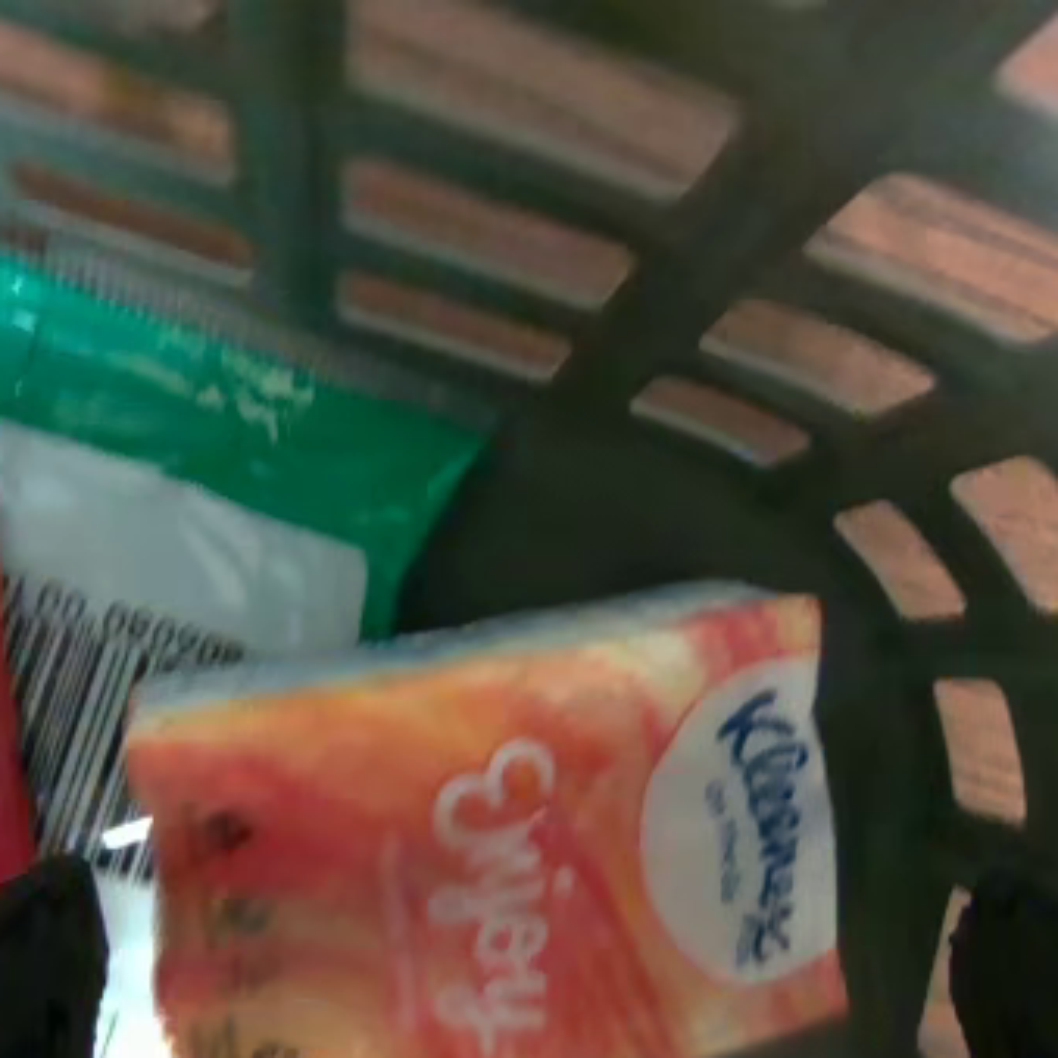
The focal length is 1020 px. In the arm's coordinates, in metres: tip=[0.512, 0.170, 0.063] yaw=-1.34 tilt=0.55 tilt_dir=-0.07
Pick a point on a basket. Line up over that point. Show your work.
Basket: pixel (969, 310)
Spot straight below the gripper: (514, 904)
Offset right in the picture ≈ 0.029 m
Offset up in the picture ≈ 0.052 m
Picture right, in the arm's axes = (cos(yaw), sin(yaw)) = (cos(-1.34), sin(-1.34)) = (0.229, -0.973)
Picture up, in the arm's axes = (-sin(yaw), cos(yaw)) = (0.973, 0.229)
Move = offset right × picture right + offset up × picture up = 0.029 × (0.229, -0.973) + 0.052 × (0.973, 0.229) = (0.057, -0.016) m
Goal = tip + move = (0.512, 0.170) + (0.057, -0.016) = (0.569, 0.154) m
Length of the move = √(0.057² + (-0.016)²) = 0.059 m
Already lined up (within 0.02 m)? 0.059 ≥ 0.02, so no
